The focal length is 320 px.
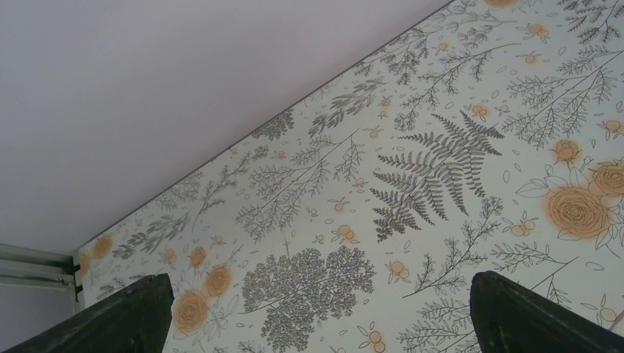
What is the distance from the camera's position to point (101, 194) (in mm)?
372

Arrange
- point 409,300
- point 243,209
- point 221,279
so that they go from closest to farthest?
point 409,300, point 221,279, point 243,209

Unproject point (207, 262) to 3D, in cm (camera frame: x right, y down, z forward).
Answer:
(-11.3, 9.2, 34.0)

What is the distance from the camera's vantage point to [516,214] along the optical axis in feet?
0.89

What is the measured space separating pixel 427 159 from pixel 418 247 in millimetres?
88

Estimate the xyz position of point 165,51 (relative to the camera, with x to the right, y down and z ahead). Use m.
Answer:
(-0.131, -0.111, 0.280)

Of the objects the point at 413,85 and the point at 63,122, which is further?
the point at 413,85

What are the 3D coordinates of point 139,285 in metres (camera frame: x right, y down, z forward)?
(-0.045, 0.029, 0.082)

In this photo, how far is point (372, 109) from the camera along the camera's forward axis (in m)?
0.36

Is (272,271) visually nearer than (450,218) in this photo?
No

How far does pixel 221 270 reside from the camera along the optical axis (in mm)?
331

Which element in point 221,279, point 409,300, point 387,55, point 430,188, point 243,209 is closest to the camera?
point 409,300

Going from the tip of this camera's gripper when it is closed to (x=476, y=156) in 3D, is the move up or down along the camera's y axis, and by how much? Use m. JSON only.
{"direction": "up", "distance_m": 0.053}

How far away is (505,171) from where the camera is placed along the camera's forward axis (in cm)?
28.8

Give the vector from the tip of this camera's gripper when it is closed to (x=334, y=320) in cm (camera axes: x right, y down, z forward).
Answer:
(1.7, 9.3, 18.5)

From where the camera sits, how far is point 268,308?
301 mm

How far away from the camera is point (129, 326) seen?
7.5 cm

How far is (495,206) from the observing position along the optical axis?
27.9cm

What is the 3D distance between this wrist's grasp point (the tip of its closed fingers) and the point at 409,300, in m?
0.20

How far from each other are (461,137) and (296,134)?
6.96 inches

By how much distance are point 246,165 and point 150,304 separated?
0.975 feet

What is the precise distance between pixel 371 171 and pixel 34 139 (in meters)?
0.31

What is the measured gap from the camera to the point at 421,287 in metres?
0.27

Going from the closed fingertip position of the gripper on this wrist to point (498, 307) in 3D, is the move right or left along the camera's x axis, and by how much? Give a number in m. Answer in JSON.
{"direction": "right", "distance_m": 0.045}

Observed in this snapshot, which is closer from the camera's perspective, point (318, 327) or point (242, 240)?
point (318, 327)

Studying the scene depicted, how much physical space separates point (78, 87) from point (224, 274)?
0.712ft

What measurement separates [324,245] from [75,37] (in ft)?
0.88
